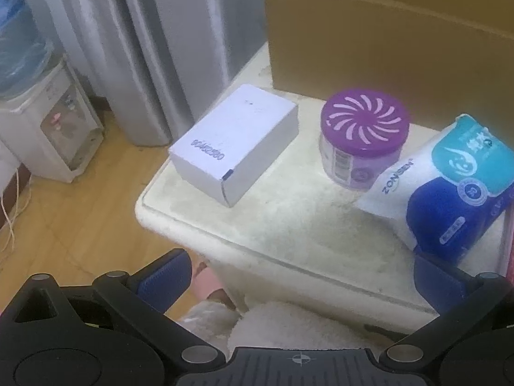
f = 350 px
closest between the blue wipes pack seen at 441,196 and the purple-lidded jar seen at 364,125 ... the blue wipes pack
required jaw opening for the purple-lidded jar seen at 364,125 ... 2.4 in
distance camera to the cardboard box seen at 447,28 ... 9.1 in
